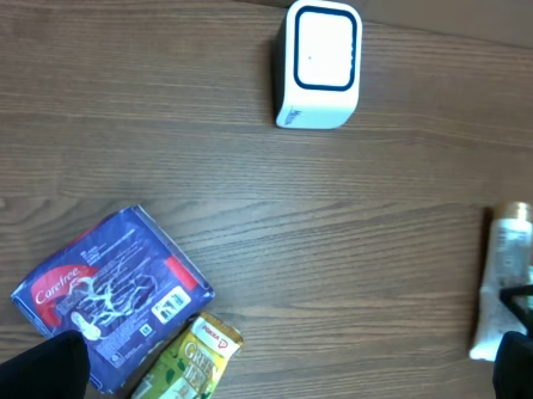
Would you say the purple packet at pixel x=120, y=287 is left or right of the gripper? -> Looks like left.
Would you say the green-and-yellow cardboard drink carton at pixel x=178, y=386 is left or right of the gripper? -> Looks like left.
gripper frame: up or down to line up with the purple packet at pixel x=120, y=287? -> Go down.
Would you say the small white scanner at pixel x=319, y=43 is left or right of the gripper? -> Looks like right.
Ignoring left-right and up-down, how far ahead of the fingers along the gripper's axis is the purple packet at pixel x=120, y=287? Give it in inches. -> That'd be 8.4 in.
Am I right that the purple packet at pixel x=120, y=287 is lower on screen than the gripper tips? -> No.
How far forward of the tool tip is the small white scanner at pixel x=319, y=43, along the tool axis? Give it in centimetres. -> 38.7 cm.
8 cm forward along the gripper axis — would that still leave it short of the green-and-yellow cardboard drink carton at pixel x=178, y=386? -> yes
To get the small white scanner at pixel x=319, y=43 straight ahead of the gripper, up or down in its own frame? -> Shift up.
